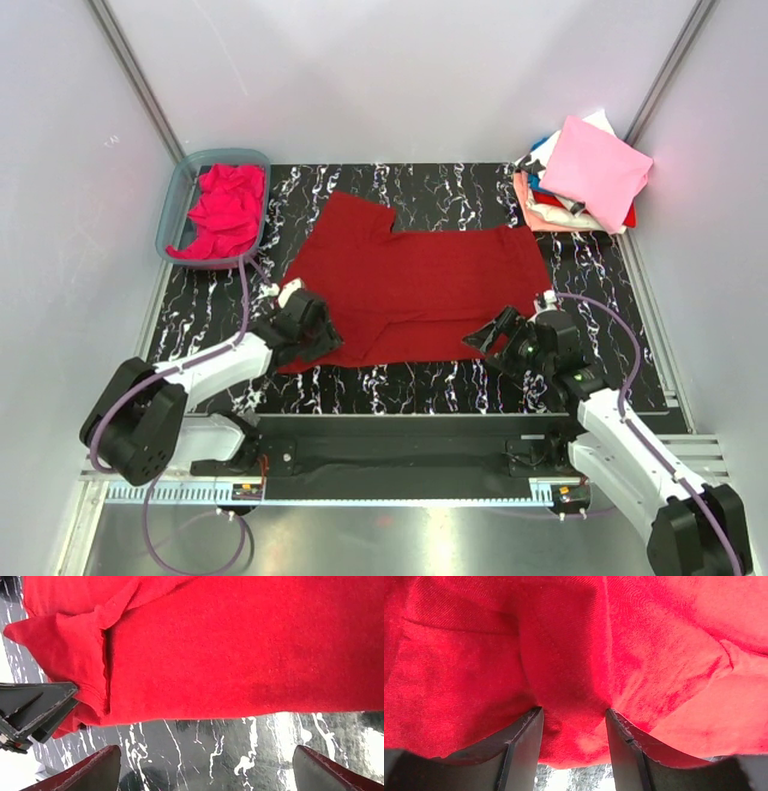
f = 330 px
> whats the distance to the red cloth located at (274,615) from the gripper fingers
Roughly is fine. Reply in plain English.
Around 85 millimeters to the red cloth located at (274,615).
